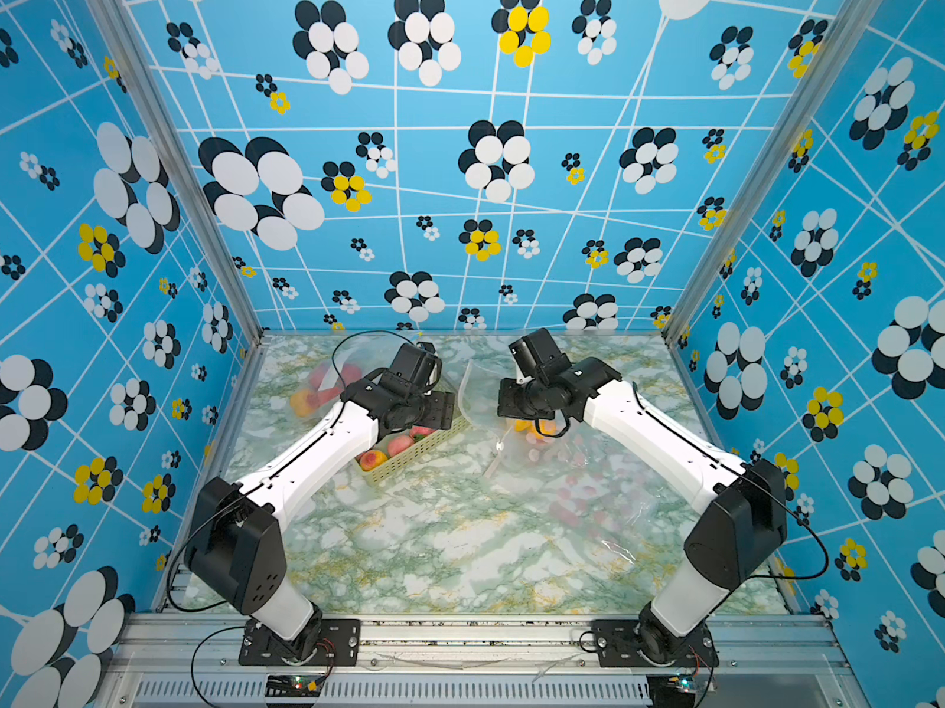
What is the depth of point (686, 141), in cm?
86.8
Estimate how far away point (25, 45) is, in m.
0.579
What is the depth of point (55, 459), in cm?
62.8
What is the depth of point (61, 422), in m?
0.639
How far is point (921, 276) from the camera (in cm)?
61.0
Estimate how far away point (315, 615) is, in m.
0.661
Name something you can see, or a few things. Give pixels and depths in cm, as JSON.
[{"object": "pink peach front", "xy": [397, 444], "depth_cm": 94.1}, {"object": "aluminium base rail", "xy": [191, 660], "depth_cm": 68.7}]
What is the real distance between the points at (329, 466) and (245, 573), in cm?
13.9
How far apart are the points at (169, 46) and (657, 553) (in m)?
1.281
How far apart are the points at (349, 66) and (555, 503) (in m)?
0.930
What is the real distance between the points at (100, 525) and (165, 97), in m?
0.769
